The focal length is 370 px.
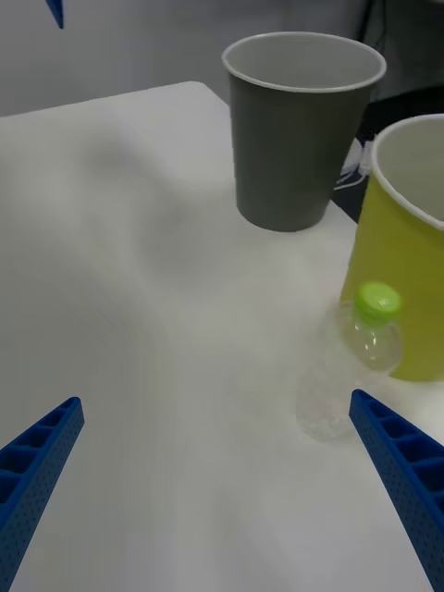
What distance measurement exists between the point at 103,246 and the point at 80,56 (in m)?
1.44

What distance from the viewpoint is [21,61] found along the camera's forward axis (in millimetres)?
1479

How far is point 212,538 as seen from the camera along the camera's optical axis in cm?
33.3

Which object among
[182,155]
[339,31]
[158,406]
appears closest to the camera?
[158,406]

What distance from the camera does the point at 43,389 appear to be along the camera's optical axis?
425 mm

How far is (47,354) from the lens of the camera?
454 mm

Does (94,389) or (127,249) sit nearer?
(94,389)

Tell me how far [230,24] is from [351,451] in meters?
2.05

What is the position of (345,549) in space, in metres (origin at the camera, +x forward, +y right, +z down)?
(0.326, 0.116, 0.228)

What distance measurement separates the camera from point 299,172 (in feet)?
1.65

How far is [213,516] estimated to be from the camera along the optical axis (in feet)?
1.13

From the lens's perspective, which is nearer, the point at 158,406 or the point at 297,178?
the point at 158,406

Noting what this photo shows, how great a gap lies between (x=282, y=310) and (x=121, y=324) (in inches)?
8.58

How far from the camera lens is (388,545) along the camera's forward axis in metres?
0.33

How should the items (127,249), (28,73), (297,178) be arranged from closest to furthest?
(297,178), (127,249), (28,73)

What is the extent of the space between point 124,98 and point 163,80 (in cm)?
104.1

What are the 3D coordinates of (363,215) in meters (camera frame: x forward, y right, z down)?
(0.348, 0.140, -0.081)

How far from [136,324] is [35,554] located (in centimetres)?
26.1

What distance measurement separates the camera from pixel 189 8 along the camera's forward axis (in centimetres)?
163.4

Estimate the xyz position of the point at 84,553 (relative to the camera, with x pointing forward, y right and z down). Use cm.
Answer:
(32.5, -12.1, 23.0)

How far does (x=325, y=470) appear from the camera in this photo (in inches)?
14.55

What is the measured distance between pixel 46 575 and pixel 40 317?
293 millimetres

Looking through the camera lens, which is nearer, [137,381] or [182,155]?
[137,381]
